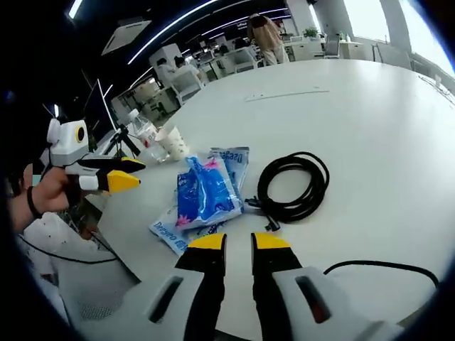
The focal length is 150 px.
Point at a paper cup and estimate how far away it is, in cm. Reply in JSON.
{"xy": [168, 138], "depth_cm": 32.6}
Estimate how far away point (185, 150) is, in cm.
37.7
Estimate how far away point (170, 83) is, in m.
2.08
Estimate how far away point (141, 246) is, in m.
0.22
